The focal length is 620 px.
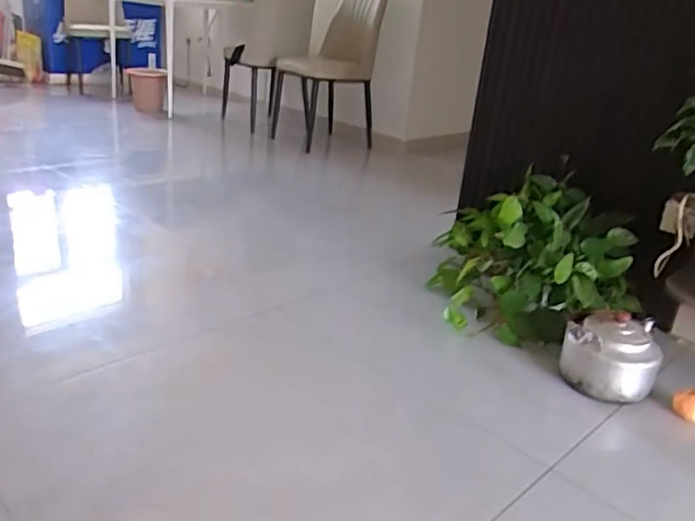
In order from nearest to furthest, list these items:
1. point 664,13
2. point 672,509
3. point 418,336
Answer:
point 672,509 → point 418,336 → point 664,13

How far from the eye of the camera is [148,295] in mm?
1626

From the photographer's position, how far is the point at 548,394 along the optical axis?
1.405 meters

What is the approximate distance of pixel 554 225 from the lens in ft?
5.311

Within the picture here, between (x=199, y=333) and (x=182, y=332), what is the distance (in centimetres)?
4.0

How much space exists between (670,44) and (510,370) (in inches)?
39.30

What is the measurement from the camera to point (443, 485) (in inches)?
44.61

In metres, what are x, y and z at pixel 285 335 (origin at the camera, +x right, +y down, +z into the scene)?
(-0.151, 0.183, 1.526)

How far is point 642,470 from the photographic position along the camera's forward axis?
4.066 feet

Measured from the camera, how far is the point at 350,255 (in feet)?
6.817

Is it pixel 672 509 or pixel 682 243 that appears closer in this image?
pixel 672 509

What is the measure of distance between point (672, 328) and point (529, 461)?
0.732 meters

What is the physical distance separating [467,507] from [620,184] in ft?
3.362

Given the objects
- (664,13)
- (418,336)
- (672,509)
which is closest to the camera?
(672,509)

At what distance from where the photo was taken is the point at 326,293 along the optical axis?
190.6 centimetres

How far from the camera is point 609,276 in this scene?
1.606 metres

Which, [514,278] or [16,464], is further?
[514,278]

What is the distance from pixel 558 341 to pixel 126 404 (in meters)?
1.037

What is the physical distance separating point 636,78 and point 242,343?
130.5 centimetres

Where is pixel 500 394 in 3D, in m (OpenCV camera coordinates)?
(0.338, 0.294, 1.396)

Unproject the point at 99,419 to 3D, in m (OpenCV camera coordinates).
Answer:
(-0.491, 0.316, 1.227)

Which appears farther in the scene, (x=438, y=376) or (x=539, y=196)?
(x=539, y=196)

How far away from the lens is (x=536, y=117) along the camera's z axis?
197.0 centimetres
